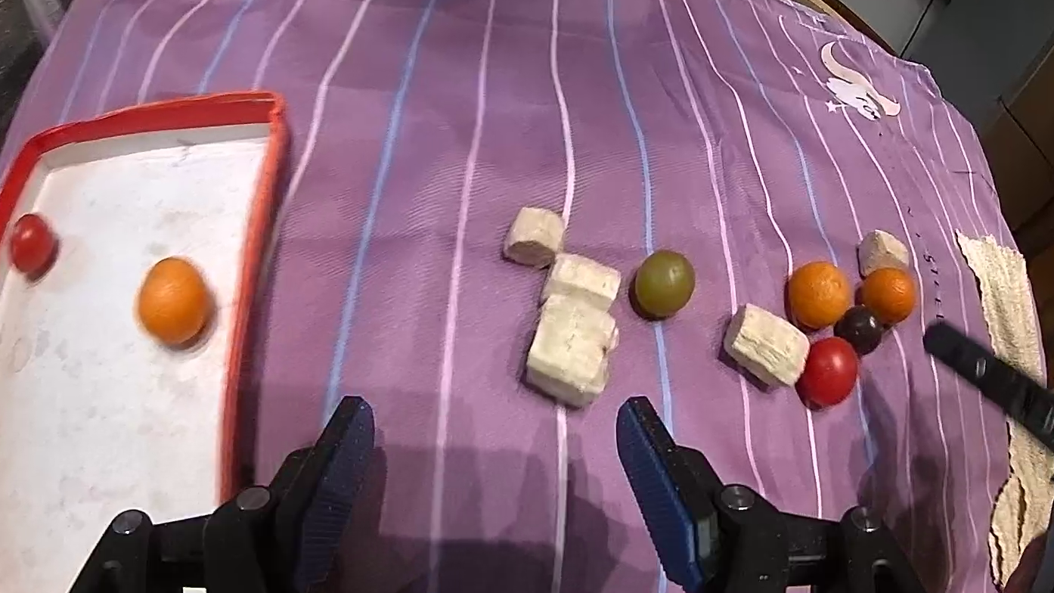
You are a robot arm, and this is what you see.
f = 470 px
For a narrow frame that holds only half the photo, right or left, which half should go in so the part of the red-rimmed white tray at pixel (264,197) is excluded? right
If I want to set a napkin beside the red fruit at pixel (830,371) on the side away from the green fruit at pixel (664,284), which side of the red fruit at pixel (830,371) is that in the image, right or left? right
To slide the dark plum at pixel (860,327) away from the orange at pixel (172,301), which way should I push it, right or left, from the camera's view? right
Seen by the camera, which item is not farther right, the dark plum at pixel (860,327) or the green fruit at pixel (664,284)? the green fruit
